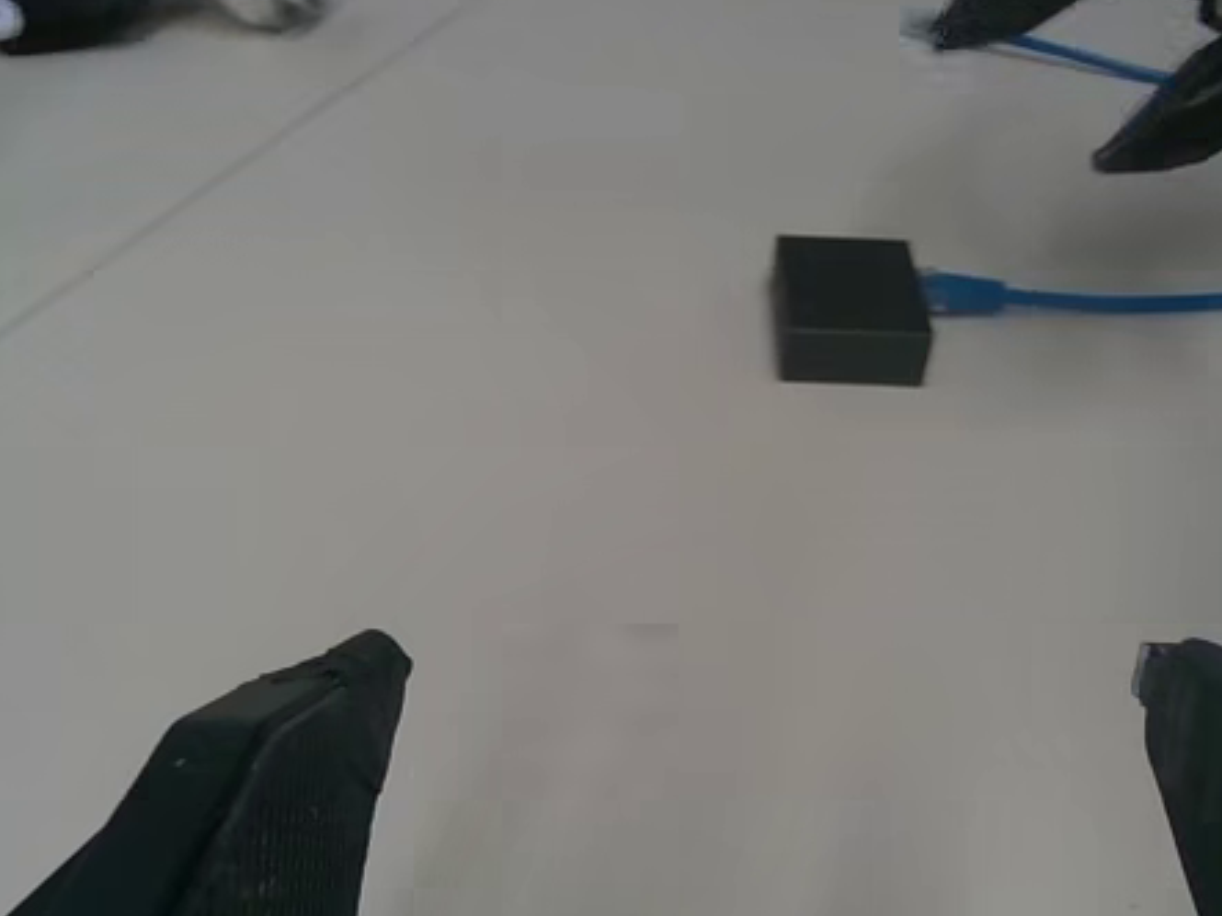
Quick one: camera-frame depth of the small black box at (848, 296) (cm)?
32.0
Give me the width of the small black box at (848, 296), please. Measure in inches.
1.7
